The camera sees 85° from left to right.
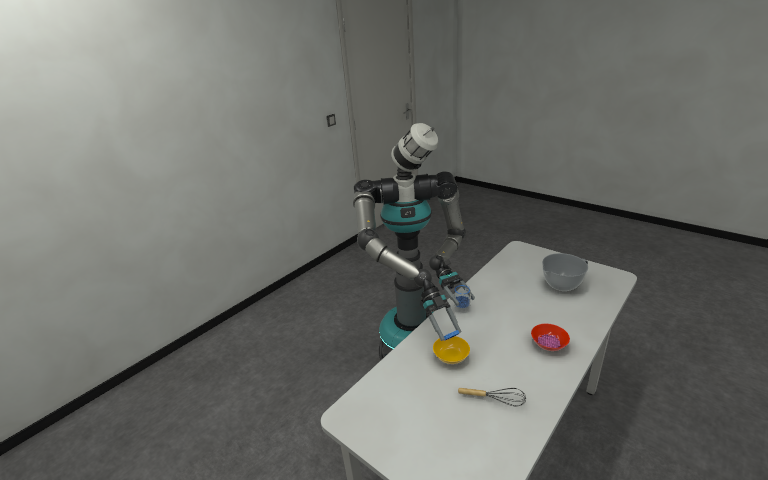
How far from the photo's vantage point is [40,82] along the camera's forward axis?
75.75 inches

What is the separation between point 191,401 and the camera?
2410mm

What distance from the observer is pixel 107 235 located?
2306 millimetres

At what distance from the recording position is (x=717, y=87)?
3.13 meters

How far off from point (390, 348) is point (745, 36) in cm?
325.2

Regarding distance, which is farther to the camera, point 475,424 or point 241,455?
point 241,455

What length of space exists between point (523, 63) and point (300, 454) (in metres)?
3.74

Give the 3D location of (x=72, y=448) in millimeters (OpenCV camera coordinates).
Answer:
(-1626, 1088, 2196)

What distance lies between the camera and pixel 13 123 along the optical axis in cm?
189.1

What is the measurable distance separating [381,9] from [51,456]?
364.4cm

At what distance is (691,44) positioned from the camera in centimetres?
312.9

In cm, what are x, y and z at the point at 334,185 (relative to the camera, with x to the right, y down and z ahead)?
(-41.5, -45.6, 352.2)

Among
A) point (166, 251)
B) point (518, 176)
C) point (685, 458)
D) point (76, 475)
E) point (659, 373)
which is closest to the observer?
point (685, 458)

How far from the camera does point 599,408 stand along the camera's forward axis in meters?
2.17

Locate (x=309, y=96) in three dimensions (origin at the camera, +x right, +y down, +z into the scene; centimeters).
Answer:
(-54.7, -105.3, 308.6)

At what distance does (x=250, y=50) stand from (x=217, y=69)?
0.867ft

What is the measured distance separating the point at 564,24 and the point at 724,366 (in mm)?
2876

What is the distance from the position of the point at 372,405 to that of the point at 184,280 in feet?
6.09

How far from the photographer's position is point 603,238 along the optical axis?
3642mm

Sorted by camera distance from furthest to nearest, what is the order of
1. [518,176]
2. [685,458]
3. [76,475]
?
[518,176] → [76,475] → [685,458]

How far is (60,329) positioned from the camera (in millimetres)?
2254

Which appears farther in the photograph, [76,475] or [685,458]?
[76,475]
